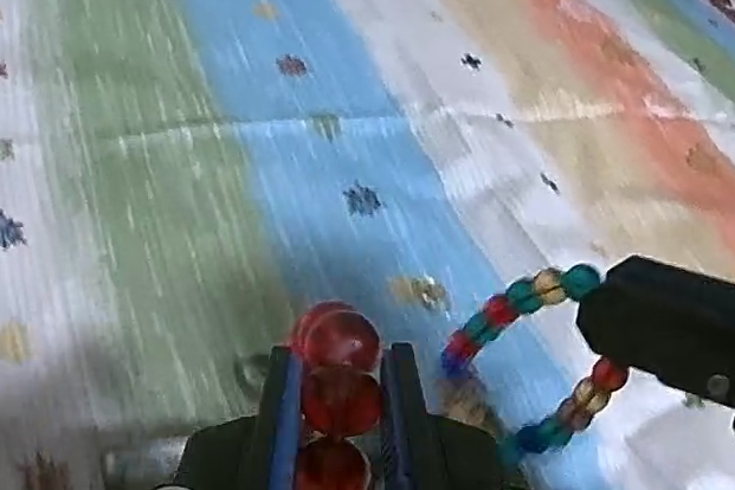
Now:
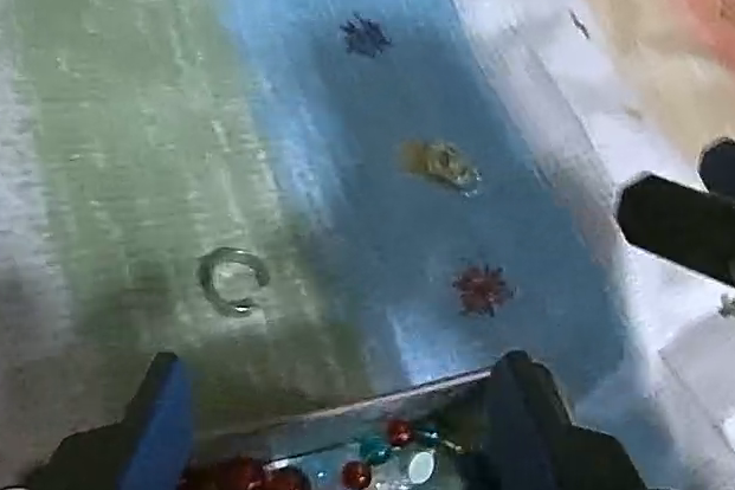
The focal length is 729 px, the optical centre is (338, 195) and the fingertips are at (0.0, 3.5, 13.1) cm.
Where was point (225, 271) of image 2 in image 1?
[254, 369]
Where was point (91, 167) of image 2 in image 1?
[152, 292]
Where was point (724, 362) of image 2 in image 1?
[687, 442]
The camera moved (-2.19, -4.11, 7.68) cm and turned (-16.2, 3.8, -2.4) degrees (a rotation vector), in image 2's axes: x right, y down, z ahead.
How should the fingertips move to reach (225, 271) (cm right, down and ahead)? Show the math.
In image 1: (254, 369)
Lens distortion: small
With the camera's turn undone = (254, 369) rotated by (16.2, -3.8, 2.4) degrees = (204, 156)
Disparity in y = 156 - 271 = -115 px
Pixels from centre = 156 - 195 = -39 px
Depth = (focal length * move down - pixels from centre * move ahead) / disparity = (729 * (-4.11) - (-39) * 7.68) / (-115) = (-2996.19 - (-299.52)) / (-115) = -2696.67 / (-115) = 23.4 cm
Right of the camera = (x - centre x) * depth / focal length = (225 - 338) * 23.4 / 729 = -3.6 cm
Down from the camera = (y - centre y) * depth / focal length = (271 - 195) * 23.4 / 729 = 2.4 cm
Offset = (right, down, depth) - fingertips = (-3.6, 2.4, 23.4) - (0.0, 3.5, 13.1) = (-3.6, -1.1, 10.3) cm
Between the fingers? no
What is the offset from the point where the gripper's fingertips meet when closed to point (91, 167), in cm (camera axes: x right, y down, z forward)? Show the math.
In image 1: (152, 292)
Lens distortion: small
With the camera's turn undone = (152, 292) rotated by (16.2, -3.8, 2.4) degrees = (99, 75)
Disparity in y = 75 - 167 = -92 px
Pixels from centre = 75 - 195 = -120 px
Depth = (focal length * move down - pixels from centre * move ahead) / disparity = (729 * (-4.11) - (-120) * 7.68) / (-92) = (-2996.19 - (-921.6)) / (-92) = -2074.59 / (-92) = 22.5 cm
Right of the camera ~ -8.0 cm
Down from the camera ~ -0.9 cm
Offset = (right, down, depth) - fingertips = (-8.0, -0.9, 22.5) - (0.0, 3.5, 13.1) = (-8.0, -4.4, 9.4) cm
Between the fingers? no
